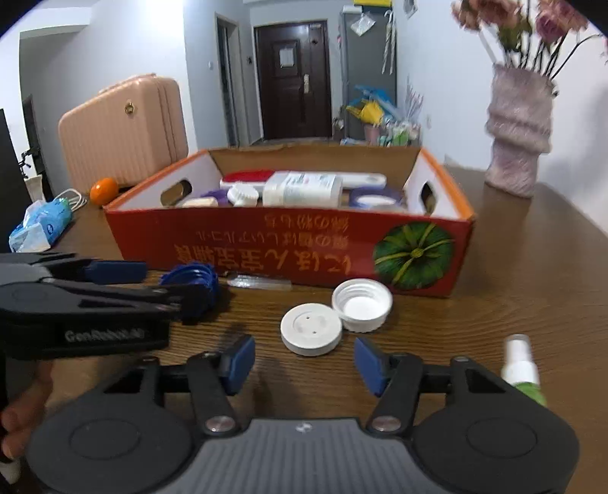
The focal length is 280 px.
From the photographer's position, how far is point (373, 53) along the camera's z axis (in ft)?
6.807

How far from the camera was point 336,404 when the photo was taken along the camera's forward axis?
14.3 cm

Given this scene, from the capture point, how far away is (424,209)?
0.886 feet

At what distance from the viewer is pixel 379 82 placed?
2.264 metres

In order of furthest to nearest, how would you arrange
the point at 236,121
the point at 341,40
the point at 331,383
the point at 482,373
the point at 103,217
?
the point at 236,121
the point at 341,40
the point at 103,217
the point at 331,383
the point at 482,373

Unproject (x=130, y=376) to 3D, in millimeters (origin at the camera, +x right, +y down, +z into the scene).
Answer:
(-55, 32, 71)

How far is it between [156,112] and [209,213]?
410 mm

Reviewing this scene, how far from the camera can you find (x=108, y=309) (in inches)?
3.49

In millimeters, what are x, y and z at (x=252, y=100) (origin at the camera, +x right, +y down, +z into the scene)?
(-826, -2680, 3729)

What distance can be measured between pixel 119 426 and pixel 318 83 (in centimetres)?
474.7

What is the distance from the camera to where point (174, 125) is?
48.7 centimetres

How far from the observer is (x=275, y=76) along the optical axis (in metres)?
3.687

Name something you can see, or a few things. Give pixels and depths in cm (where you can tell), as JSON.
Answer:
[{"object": "tissue pack", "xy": [39, 224]}, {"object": "flat white lid", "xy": [311, 328], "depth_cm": 17.7}, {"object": "pink suitcase", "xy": [125, 129], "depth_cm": 41.2}, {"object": "white threaded cap", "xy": [361, 305], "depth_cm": 18.5}, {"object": "small spray bottle", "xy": [521, 371], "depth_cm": 11.6}]

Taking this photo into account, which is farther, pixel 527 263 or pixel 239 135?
pixel 239 135

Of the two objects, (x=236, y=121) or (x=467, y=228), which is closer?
(x=467, y=228)

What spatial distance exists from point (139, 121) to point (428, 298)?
54.7cm

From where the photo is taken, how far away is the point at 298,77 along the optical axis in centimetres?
367.1

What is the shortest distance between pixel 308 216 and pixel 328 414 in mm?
122
